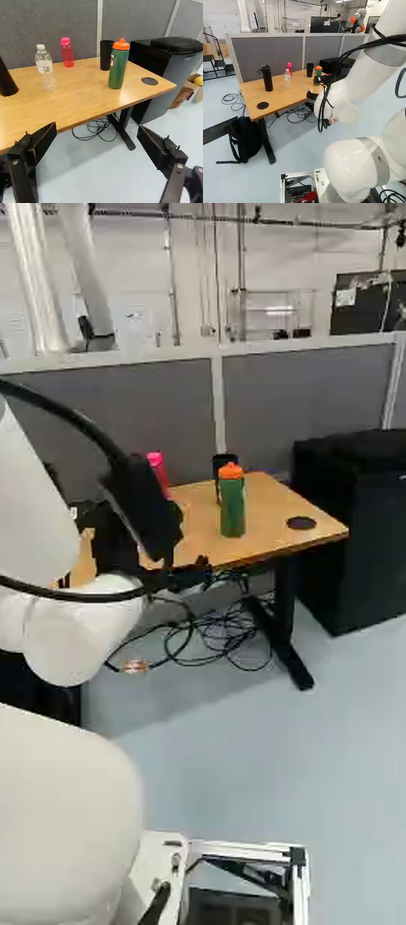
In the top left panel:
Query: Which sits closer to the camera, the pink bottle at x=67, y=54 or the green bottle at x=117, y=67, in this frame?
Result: green bottle
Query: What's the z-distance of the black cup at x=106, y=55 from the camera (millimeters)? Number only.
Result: 634
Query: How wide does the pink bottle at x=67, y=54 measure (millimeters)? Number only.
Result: 67
